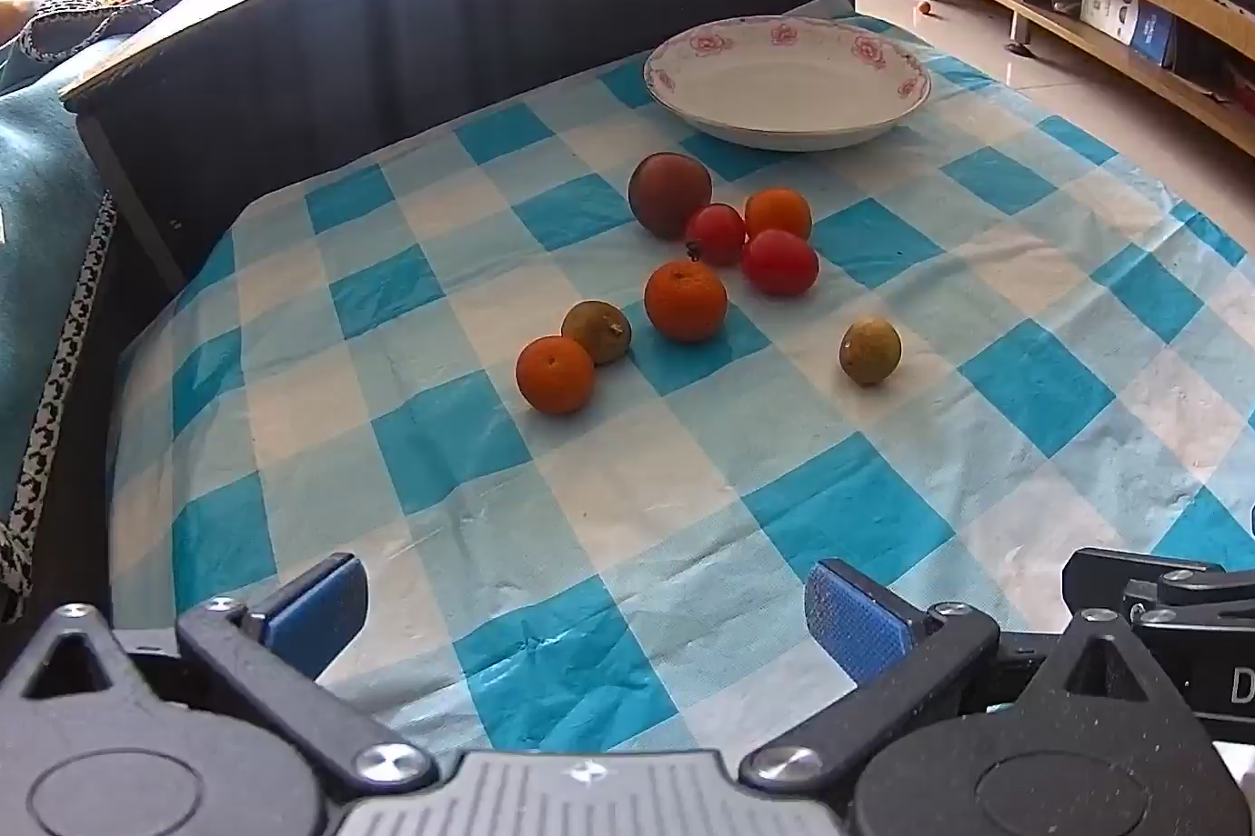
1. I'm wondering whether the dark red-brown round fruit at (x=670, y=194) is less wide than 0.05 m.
yes
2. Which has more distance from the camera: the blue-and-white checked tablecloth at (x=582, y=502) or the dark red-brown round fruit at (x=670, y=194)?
the dark red-brown round fruit
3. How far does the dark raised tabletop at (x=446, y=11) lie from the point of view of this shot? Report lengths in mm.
406 mm
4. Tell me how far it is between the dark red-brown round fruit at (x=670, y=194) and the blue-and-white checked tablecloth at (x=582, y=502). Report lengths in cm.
15.8 cm
